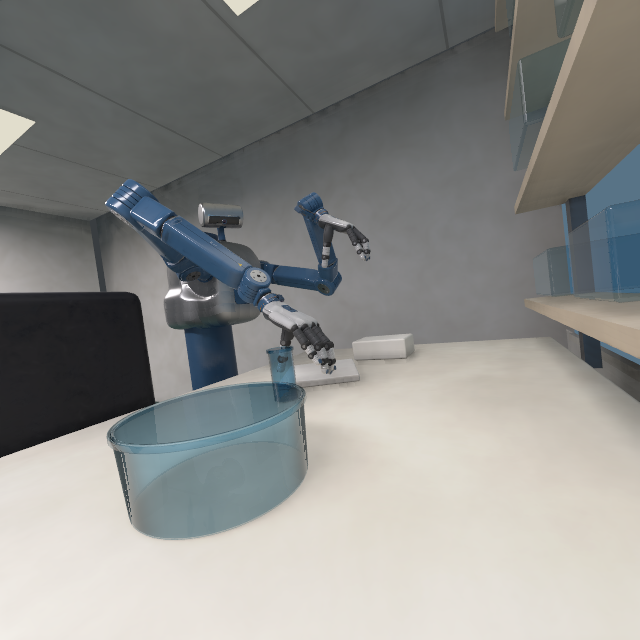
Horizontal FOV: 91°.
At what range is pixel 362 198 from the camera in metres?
2.984

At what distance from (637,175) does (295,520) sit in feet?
4.530

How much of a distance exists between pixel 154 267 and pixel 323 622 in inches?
198.51

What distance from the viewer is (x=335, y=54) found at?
232.5 centimetres

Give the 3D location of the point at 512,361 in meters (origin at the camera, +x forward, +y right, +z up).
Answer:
(0.938, 0.581, -0.125)

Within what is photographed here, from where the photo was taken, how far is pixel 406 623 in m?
0.220

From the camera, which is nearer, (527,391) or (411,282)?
(527,391)

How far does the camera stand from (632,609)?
0.210 meters

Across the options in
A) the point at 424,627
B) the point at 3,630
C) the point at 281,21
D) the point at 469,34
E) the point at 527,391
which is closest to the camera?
the point at 424,627

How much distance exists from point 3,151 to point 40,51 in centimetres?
152.5

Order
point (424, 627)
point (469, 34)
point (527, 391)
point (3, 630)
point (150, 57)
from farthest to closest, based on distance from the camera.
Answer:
point (469, 34) → point (150, 57) → point (527, 391) → point (3, 630) → point (424, 627)

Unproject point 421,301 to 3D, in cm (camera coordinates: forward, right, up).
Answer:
(281.1, 91.8, 16.7)

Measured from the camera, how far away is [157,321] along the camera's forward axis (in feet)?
15.146

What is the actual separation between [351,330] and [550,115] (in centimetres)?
261.7

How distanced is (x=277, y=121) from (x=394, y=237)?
1.624 m

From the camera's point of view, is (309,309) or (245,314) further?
(309,309)

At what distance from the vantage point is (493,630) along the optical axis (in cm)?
20.8

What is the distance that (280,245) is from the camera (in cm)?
347.3

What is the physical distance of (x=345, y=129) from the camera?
3.003m

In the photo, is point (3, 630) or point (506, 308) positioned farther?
point (506, 308)

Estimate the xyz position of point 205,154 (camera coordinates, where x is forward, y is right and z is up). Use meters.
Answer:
(3.463, -1.276, 1.845)

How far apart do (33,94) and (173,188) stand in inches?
73.89

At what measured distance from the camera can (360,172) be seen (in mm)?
2971
